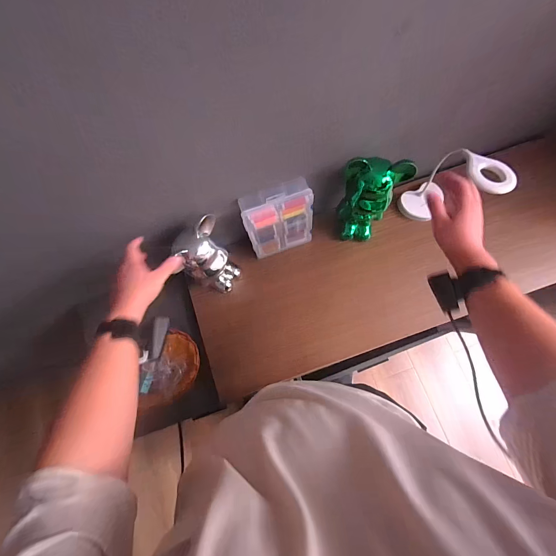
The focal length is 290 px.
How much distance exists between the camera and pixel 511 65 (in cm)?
89.3

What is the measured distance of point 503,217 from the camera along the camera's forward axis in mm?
890

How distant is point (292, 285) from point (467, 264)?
1.658ft

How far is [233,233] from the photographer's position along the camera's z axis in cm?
81.6

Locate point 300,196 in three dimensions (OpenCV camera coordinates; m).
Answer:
(0.049, -0.176, 0.635)

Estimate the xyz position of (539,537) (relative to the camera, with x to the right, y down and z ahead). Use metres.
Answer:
(0.169, 0.167, 0.190)

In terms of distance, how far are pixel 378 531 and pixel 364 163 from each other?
0.58 metres

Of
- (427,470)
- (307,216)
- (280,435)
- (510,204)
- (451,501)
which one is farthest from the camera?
(510,204)

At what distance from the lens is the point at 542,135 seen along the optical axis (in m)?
0.90

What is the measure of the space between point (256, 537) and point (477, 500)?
0.556 ft

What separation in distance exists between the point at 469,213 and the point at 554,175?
0.64 m

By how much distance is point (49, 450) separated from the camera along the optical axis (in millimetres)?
345

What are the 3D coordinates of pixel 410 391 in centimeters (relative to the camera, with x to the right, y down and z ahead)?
(60.5, 52.2, 135.1)

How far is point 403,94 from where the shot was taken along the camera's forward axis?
0.90 metres

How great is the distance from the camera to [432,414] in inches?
51.28

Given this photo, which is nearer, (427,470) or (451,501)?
(451,501)

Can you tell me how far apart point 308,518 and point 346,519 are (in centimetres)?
3.0

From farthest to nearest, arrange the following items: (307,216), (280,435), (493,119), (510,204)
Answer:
1. (493,119)
2. (510,204)
3. (307,216)
4. (280,435)

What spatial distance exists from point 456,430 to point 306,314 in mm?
885

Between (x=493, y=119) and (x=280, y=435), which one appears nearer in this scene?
(x=280, y=435)

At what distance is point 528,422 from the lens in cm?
32.5

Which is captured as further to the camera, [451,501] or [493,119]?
[493,119]

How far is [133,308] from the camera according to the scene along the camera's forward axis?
0.48 metres
